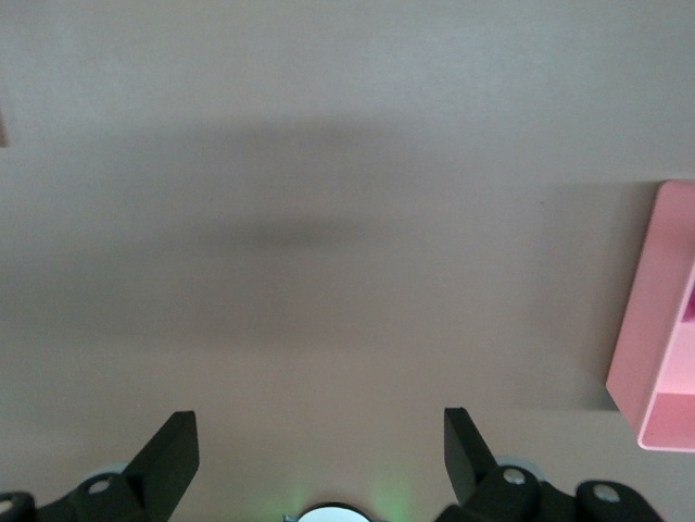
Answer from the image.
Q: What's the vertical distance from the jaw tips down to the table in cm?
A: 38.9 centimetres
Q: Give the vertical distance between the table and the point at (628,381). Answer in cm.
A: 4.7 centimetres
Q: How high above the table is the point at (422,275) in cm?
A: 0.0 centimetres
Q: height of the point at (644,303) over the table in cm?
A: 3.6 centimetres
